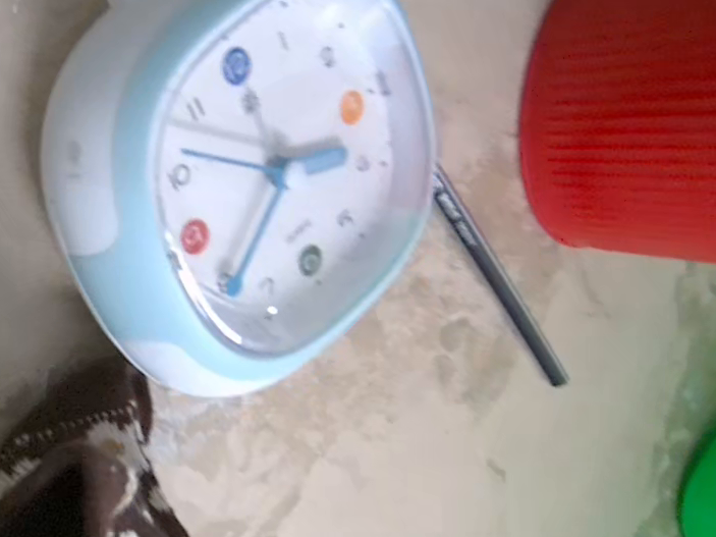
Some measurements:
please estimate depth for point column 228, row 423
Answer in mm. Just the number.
204

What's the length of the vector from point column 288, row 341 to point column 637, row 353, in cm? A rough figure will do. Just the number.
22

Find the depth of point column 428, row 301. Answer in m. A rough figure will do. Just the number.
0.26

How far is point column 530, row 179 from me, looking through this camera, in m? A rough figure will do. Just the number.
0.28

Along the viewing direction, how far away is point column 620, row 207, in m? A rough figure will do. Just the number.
0.28

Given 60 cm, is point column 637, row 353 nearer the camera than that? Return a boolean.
True

